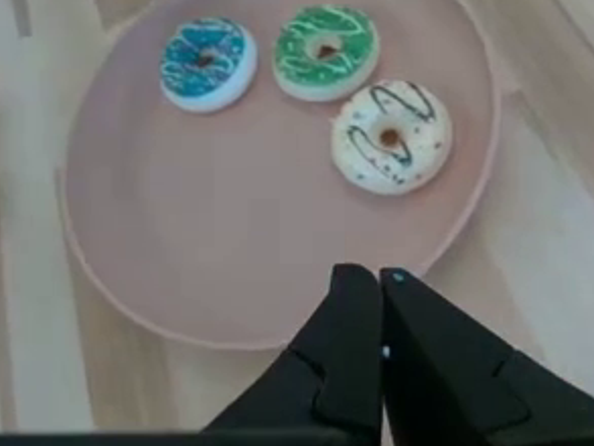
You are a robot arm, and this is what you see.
Input: Does the white donut at [390, 144] stretch wider than 1 in?
Output: Yes.
Input: Tell me if the green donut at [327, 43] would slide into a 3 in opening without touching the sides.
Output: Yes.
